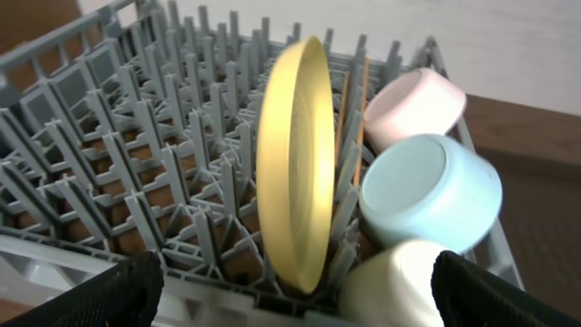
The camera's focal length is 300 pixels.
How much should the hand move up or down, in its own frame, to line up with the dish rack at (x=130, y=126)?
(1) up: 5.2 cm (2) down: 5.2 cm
2
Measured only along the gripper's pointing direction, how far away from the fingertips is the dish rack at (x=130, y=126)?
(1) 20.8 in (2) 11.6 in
2
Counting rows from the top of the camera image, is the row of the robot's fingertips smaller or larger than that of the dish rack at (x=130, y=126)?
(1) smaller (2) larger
2
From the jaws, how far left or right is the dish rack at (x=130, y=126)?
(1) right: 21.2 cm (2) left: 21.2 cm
2
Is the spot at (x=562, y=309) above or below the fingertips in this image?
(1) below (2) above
1
